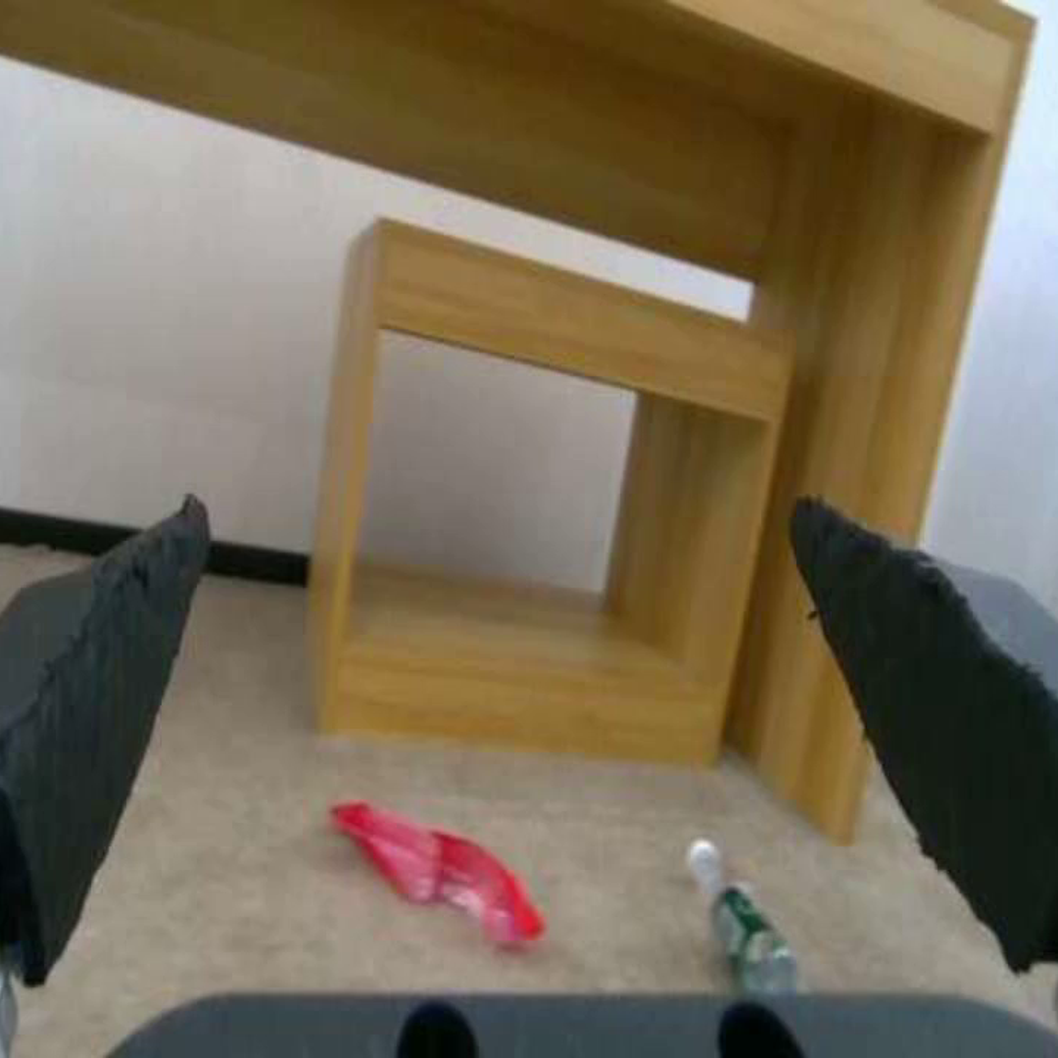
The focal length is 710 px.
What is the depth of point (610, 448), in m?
1.470
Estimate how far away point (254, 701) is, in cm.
93.8
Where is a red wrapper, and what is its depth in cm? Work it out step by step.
Pixel: (438, 870)
Edge pixels: (333, 819), (543, 918)
Apparent size = √((543 − 333)² + (918 − 819)²) = 232 px
True size ≈ 22.4 cm
Distance from the camera = focal length × true size / apparent size = 710 × 22.4 / 232 = 68.6 cm
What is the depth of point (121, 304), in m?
1.216
